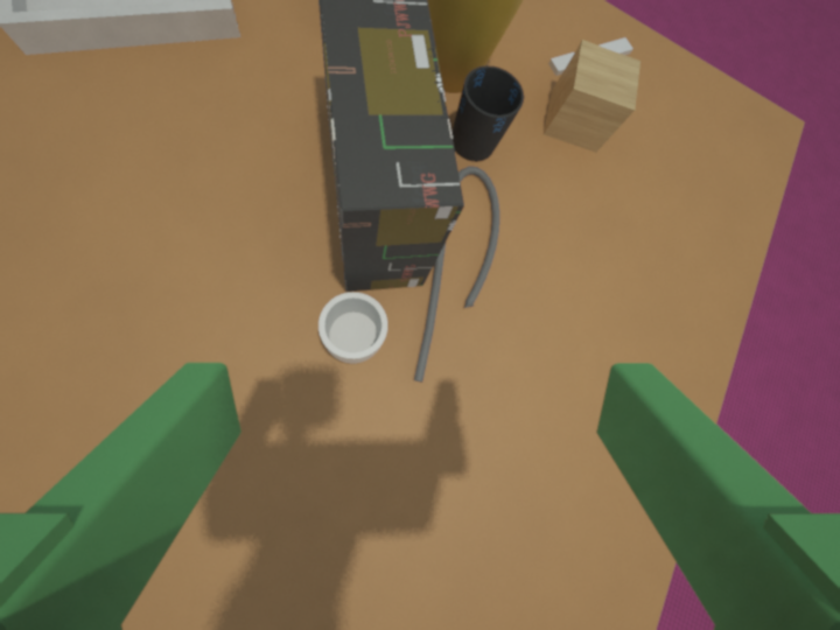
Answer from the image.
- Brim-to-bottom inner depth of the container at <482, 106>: 51 millimeters
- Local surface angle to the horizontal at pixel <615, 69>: 0°
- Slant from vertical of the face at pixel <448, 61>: 10°
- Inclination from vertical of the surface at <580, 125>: 0°
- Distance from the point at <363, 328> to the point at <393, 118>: 135 millimeters
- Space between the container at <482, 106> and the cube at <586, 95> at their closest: 44 millimeters
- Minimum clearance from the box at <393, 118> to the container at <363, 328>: 12 millimeters
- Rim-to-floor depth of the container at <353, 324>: 30 millimeters
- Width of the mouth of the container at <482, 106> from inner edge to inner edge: 40 millimeters
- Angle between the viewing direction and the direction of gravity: 17°
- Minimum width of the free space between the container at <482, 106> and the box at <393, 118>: 38 millimeters
